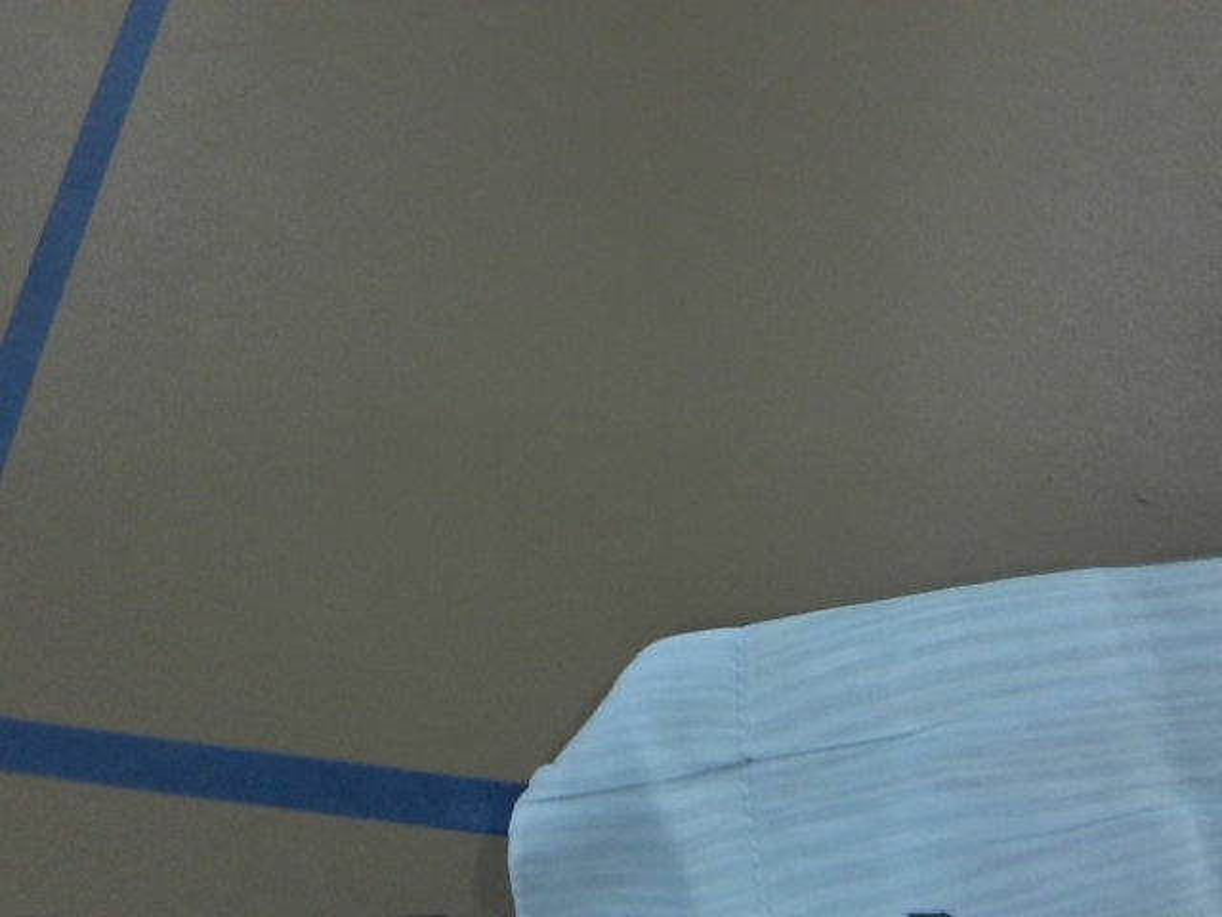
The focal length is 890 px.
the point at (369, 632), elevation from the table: 0.0 cm
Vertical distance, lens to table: 18.9 cm
